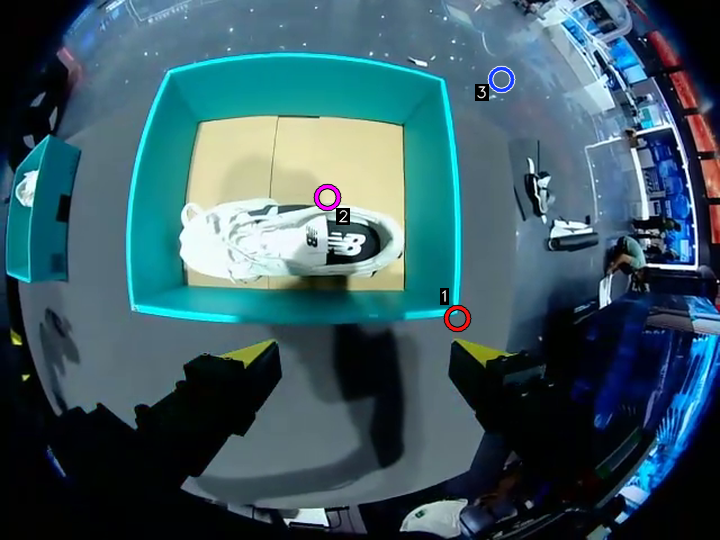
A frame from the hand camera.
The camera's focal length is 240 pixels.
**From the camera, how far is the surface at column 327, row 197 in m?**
approx. 0.345 metres

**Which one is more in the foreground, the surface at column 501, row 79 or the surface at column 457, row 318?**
the surface at column 457, row 318

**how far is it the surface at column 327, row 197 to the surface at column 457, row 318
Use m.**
approx. 0.314 metres

